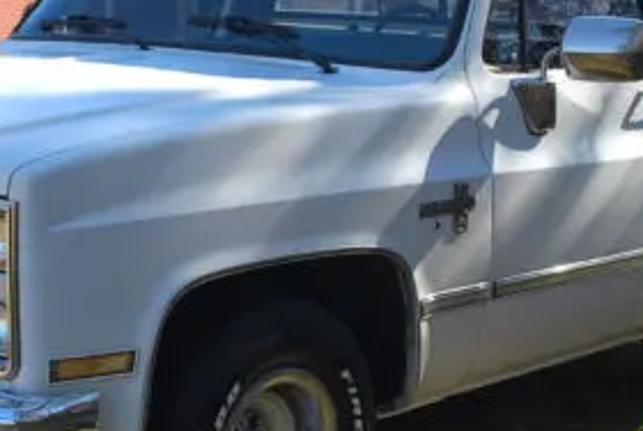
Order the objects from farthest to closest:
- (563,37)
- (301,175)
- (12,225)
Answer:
(563,37) → (301,175) → (12,225)

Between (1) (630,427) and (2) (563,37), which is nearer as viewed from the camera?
(2) (563,37)

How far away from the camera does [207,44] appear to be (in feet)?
14.6

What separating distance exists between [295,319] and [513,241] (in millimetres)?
909

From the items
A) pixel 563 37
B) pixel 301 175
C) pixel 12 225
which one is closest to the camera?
pixel 12 225

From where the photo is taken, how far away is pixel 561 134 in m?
4.49

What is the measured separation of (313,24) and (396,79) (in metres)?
0.45

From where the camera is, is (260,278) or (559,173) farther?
(559,173)

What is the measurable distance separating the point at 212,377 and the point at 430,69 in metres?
1.26

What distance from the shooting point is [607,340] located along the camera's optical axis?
4881 mm

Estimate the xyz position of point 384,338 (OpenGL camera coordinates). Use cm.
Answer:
(18, -35, -405)

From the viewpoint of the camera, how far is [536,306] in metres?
4.41

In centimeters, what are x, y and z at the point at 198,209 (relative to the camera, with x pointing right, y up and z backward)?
(-29, 1, -332)

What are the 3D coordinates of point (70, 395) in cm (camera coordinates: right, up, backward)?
(-55, -39, -308)

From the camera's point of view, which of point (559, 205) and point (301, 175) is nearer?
point (301, 175)

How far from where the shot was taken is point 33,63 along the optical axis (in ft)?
14.2

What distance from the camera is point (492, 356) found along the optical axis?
14.1ft

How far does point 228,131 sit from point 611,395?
325 centimetres

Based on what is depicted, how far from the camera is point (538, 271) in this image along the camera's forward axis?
4.38 meters

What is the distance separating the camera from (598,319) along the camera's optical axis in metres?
4.74

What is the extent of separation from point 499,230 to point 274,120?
3.13ft

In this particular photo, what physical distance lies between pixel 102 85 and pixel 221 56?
64 cm

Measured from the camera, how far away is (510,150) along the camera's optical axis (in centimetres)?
426
